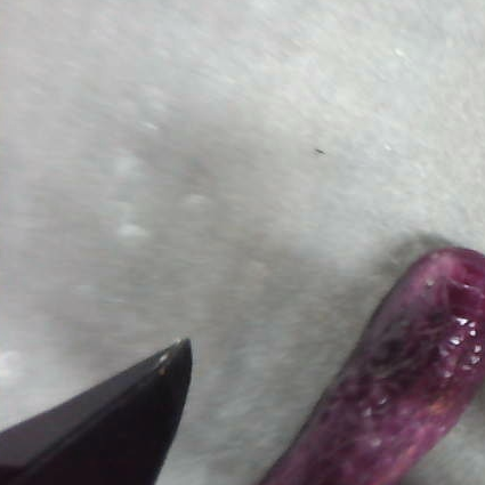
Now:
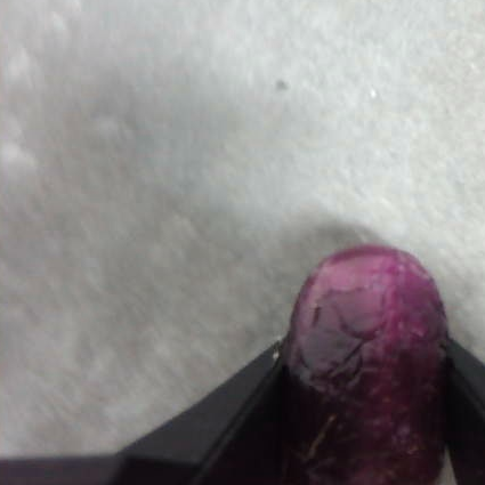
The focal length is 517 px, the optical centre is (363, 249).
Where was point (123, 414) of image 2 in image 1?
[232, 413]
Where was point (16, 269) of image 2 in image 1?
[143, 315]
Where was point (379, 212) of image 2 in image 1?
[403, 239]
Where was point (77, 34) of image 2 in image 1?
[165, 135]
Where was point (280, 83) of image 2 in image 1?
[317, 151]
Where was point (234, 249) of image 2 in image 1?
[298, 280]
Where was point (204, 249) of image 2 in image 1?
[276, 283]
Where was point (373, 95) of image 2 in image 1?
[388, 149]
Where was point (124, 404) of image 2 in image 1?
[232, 406]
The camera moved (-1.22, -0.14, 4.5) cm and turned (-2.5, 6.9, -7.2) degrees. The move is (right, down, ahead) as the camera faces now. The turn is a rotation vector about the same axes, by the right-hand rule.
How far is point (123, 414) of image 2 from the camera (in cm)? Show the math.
In image 1: (232, 413)
Lens distortion: small
With the camera's turn undone = (232, 413) rotated by (2.5, -6.9, 7.2) degrees = (147, 373)
Disparity in y = 373 - 414 = -41 px
Pixels from centre = 373 - 249 = 124 px
Depth = (focal length × move down - pixels from centre × move ahead) / disparity = (517 × (-0.14) - 124 × 4.5) / (-41) = (-72.38 - 558) / (-41) = -630.38 / (-41) = 15.4 cm
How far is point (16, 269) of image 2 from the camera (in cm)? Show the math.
In image 1: (143, 315)
Lens distortion: small
With the camera's turn undone = (143, 315) rotated by (2.5, -6.9, 7.2) degrees = (61, 262)
Disparity in x = 61 - 16 = 45 px
Pixels from centre = 61 - 363 = -302 px
Depth = (focal length × move right - pixels from centre × move ahead) / disparity = (517 × (-1.22) - (-302) × 4.5) / 45 = (-630.74 - (-1359)) / 45 = 728.26 / 45 = 16.2 cm
